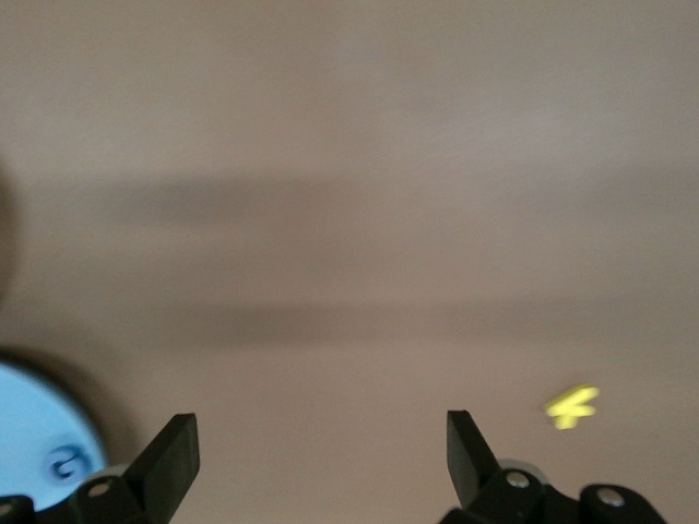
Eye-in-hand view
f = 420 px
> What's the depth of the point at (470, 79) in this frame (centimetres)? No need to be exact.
26 centimetres
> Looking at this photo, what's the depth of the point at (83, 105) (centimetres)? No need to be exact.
27 centimetres
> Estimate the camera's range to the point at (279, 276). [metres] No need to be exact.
0.29 metres
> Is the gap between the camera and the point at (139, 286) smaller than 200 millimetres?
no
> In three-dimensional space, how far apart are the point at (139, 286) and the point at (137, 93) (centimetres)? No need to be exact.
13 centimetres
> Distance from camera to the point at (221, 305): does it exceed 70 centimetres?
no
